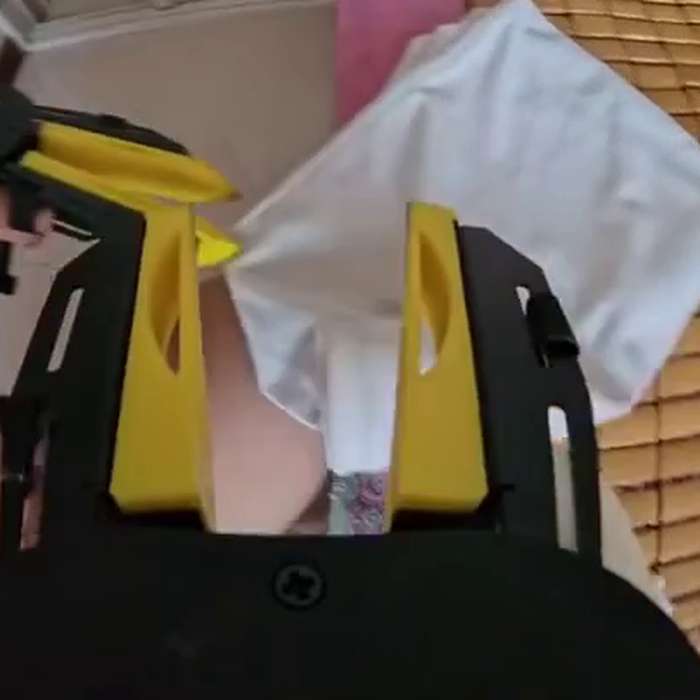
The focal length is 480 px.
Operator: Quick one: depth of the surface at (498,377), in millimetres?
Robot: 81 mm.
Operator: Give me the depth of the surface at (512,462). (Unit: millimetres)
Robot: 72 mm.
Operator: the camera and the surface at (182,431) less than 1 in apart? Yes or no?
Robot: No.
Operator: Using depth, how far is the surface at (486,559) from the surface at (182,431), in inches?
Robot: 1.8 in.
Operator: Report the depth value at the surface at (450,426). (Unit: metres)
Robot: 0.075 m.
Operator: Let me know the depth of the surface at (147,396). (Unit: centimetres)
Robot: 7.4 cm.
